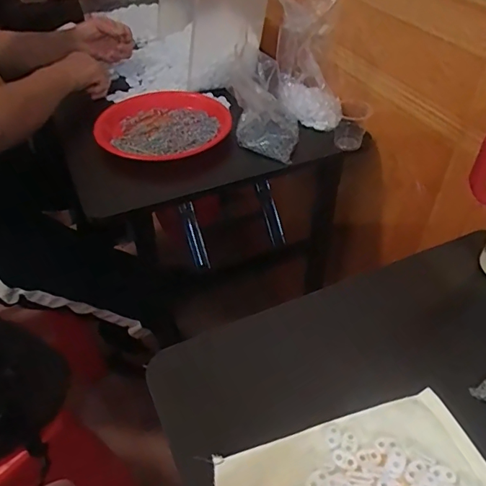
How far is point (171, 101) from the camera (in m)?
0.828
